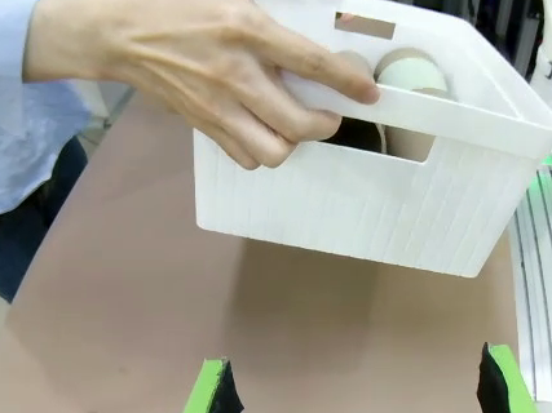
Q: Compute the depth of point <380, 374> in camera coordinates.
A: 43.6 centimeters
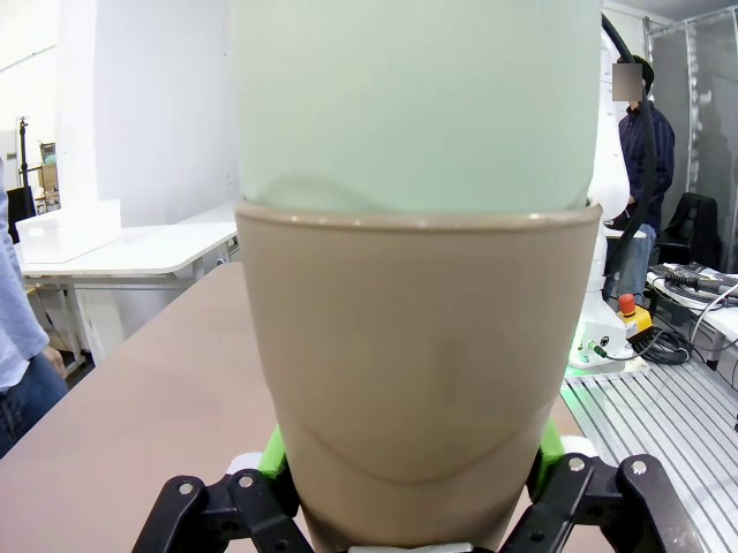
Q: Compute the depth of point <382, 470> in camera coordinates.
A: 7.8 centimeters
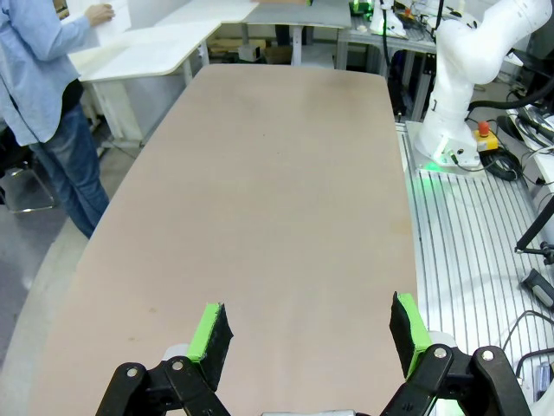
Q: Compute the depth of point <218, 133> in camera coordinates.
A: 73.2 centimeters
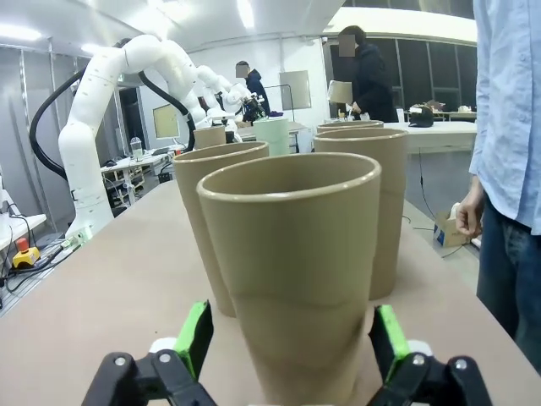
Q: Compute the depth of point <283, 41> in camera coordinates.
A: 502.4 centimeters
